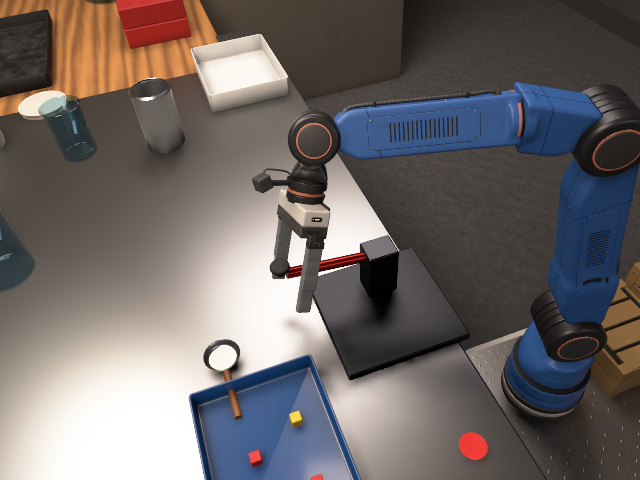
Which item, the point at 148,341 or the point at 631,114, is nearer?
the point at 631,114

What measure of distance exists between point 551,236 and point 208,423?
74.10 inches

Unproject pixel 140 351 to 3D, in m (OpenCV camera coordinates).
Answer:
(-0.340, 0.211, 1.027)

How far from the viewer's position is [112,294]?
113.0 cm

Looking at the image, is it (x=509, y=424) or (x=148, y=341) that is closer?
(x=509, y=424)

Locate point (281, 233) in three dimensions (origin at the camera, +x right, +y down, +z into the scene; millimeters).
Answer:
(-71, -12, 1006)

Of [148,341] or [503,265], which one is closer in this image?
[148,341]

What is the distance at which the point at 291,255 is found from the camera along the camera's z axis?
1.18m

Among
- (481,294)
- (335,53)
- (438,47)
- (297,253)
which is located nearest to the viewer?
(297,253)

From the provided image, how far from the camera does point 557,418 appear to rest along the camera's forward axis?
4.751 ft

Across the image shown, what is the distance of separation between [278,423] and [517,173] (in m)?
2.12

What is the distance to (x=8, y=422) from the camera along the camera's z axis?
94.1cm

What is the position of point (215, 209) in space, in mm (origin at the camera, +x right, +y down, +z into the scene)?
(-250, -73, 1297)

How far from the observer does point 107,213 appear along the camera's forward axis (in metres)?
1.31

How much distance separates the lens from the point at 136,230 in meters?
1.26

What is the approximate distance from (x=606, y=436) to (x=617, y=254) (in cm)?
64.5

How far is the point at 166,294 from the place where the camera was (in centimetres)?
112.1

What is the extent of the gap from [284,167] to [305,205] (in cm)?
52.3

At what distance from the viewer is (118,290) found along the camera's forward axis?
1137 mm

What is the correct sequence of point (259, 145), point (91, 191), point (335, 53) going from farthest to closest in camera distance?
point (335, 53) → point (259, 145) → point (91, 191)

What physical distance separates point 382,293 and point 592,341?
55.2cm

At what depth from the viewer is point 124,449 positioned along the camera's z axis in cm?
89.4

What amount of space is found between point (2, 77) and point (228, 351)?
4.690 ft
